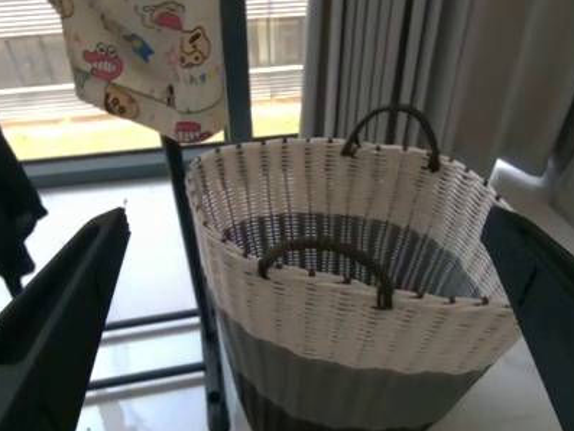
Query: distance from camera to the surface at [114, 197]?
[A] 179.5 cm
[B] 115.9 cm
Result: B
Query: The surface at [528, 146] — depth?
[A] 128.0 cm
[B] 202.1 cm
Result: A
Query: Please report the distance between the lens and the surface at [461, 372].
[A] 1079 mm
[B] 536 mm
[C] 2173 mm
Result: B
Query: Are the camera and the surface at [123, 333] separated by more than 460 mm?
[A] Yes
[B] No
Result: A
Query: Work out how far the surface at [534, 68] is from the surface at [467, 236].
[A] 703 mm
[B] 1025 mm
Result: A
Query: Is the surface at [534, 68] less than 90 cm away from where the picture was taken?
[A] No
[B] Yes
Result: A
